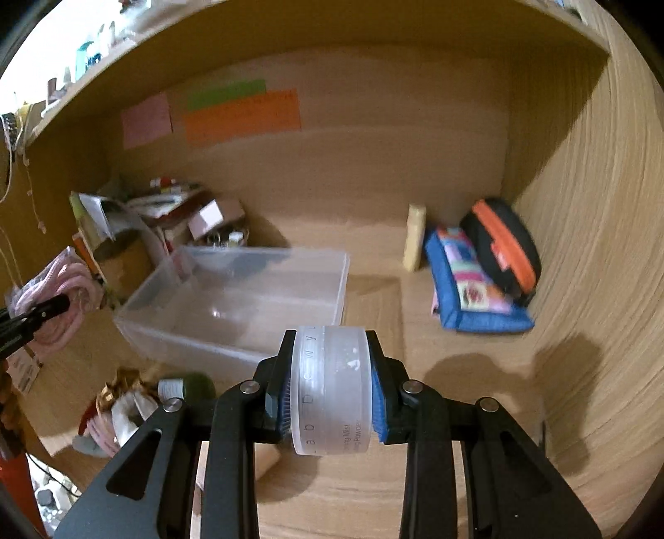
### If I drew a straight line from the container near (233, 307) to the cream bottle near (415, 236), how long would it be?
28.1 cm

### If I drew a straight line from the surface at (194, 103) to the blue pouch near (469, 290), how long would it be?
49.3 cm

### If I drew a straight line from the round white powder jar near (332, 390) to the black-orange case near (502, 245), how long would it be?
26.0 cm

